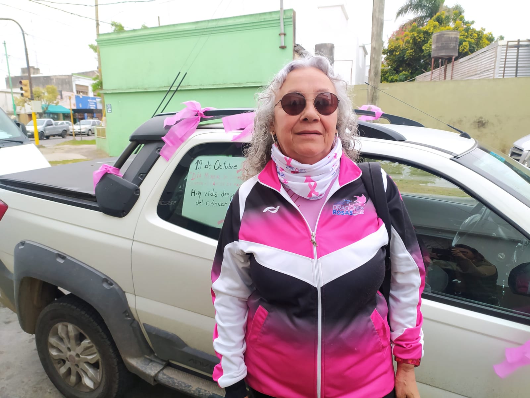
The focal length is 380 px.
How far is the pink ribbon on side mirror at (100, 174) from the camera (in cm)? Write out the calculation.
Edges: (93, 181), (119, 169)
Physical size ≈ 16.9 cm
Size in pixels = √((119 - 93)² + (181 - 169)²) = 29 px
Depth = focal length · physical size / size in pixels = 380 · 16.9 / 29 = 221.4 cm
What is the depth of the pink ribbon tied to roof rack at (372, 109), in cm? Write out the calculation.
Edges: (359, 109), (381, 109)
Physical size ≈ 13.6 cm
Size in pixels = 381 - 359 = 22 px
Depth = focal length · physical size / size in pixels = 380 · 13.6 / 22 = 234.9 cm
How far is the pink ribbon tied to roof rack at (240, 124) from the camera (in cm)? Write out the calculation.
Edges: (221, 119), (254, 119)
Physical size ≈ 16.9 cm
Size in pixels = 254 - 221 = 33 px
Depth = focal length · physical size / size in pixels = 380 · 16.9 / 33 = 194.6 cm
